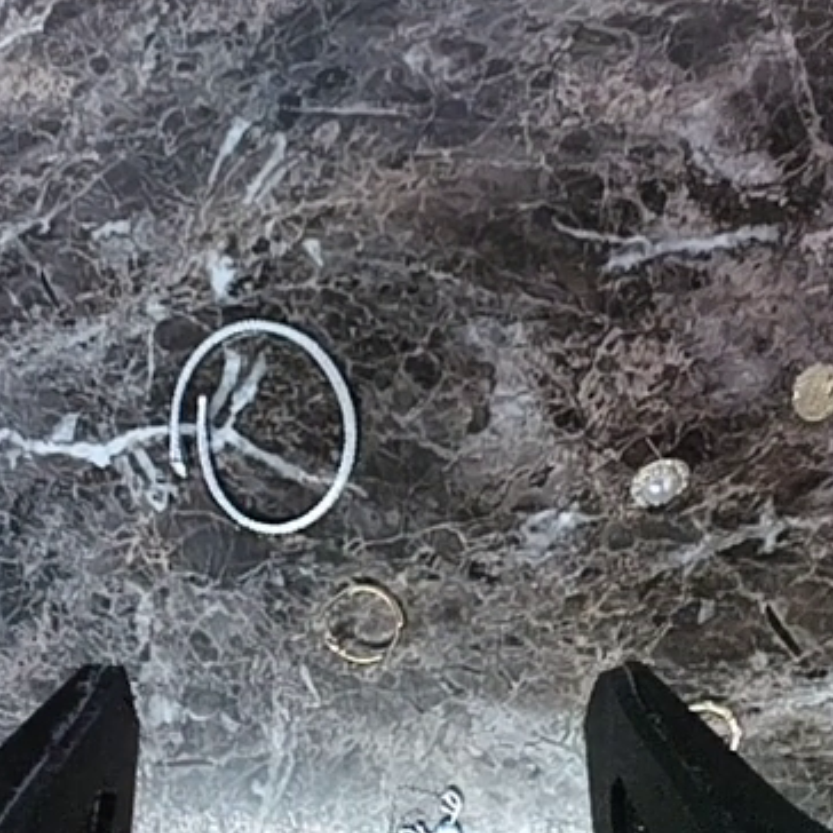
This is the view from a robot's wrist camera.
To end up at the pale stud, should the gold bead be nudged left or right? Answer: left
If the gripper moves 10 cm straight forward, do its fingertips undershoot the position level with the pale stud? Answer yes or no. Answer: no
